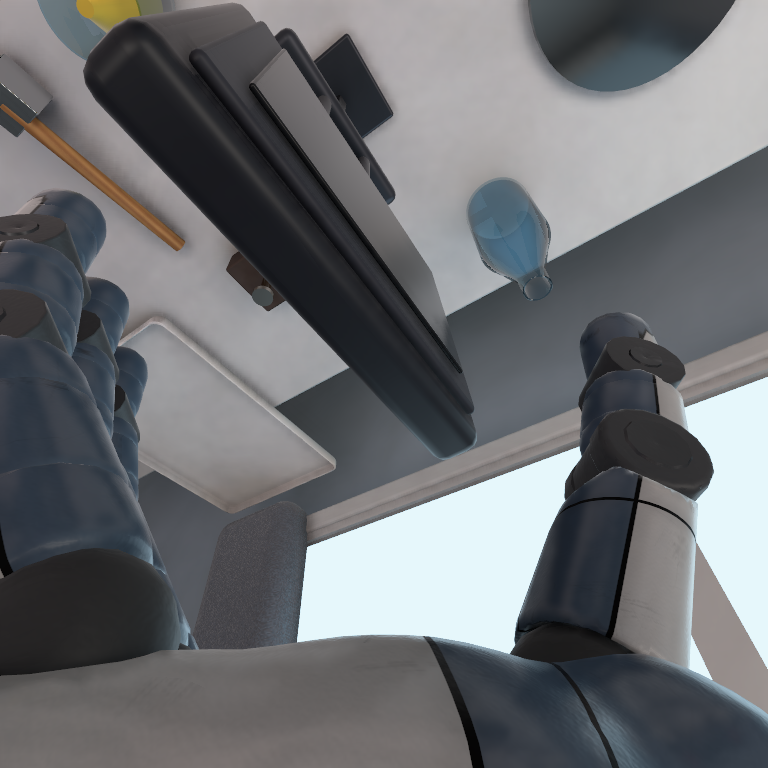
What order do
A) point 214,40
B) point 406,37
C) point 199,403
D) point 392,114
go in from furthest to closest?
1. point 199,403
2. point 392,114
3. point 406,37
4. point 214,40

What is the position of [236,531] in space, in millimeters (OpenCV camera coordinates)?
(-366, 366, 1131)

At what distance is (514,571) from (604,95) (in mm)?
749

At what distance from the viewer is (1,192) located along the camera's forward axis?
0.696 m

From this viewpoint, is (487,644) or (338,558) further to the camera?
(338,558)

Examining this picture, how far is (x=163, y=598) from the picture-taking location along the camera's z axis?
45mm

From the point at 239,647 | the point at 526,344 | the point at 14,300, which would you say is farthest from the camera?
the point at 526,344

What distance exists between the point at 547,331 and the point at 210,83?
1.192m

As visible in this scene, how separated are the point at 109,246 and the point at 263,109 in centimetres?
71.5

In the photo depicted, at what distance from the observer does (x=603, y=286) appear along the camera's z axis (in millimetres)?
1224

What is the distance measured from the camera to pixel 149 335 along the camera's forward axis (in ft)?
2.880

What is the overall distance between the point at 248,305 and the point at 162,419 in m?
0.392

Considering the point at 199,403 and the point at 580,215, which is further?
the point at 199,403

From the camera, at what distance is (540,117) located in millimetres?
642

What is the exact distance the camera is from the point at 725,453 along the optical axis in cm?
72.6

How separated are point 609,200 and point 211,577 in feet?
3.701

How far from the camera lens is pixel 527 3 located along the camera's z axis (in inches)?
21.95

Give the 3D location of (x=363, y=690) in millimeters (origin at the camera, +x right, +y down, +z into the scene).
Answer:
(-1, 22, 32)

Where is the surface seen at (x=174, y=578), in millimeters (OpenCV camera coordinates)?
(-689, 640, 1498)

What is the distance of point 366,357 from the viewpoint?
0.224 metres

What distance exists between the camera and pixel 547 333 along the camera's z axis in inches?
48.55

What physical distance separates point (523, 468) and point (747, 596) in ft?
1.270
